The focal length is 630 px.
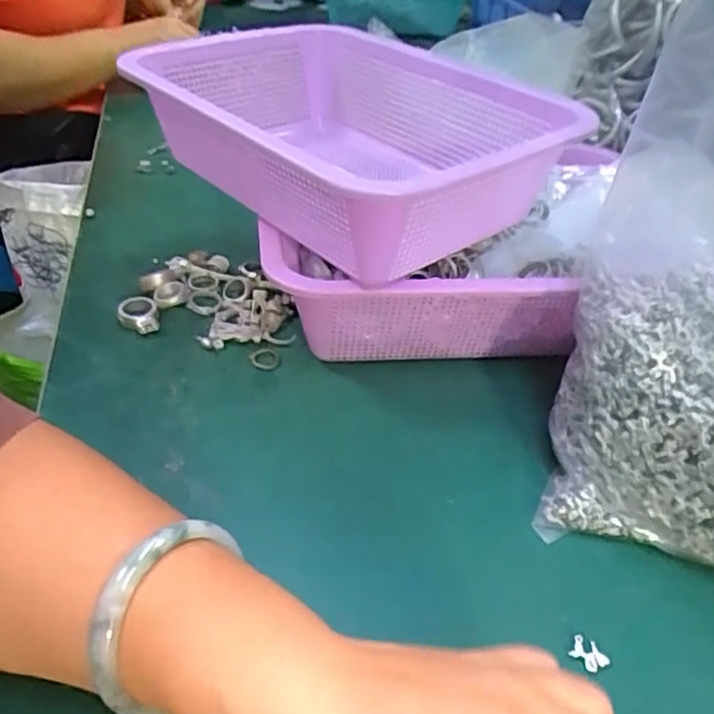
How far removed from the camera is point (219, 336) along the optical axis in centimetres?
42.6

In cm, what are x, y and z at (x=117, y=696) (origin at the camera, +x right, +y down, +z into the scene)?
(-7.9, 11.2, 20.7)

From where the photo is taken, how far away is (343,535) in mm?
326

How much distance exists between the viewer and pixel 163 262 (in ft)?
1.591

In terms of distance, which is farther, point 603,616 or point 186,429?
point 186,429

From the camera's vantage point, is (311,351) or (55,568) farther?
(311,351)

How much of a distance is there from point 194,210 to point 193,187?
32 millimetres

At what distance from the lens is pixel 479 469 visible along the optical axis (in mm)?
357

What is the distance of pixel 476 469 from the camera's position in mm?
356

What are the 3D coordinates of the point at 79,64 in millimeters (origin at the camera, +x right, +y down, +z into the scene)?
(-341, -359, 771)

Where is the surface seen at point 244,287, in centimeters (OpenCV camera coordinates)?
(-8.3, -5.1, 46.6)

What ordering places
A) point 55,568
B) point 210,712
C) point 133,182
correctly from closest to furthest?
1. point 210,712
2. point 55,568
3. point 133,182

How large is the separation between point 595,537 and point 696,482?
64 millimetres

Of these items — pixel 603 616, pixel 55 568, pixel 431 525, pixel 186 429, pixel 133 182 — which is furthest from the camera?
pixel 133 182

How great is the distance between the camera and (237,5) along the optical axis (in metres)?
1.076

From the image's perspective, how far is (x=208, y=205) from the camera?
0.563 metres

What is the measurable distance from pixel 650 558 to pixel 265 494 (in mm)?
203

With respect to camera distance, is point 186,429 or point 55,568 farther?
point 186,429

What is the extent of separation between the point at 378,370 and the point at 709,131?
367mm

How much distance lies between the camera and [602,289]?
1.073 ft

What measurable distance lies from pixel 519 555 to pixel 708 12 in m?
0.434

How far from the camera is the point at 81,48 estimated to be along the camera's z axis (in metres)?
0.752

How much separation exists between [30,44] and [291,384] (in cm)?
57.6
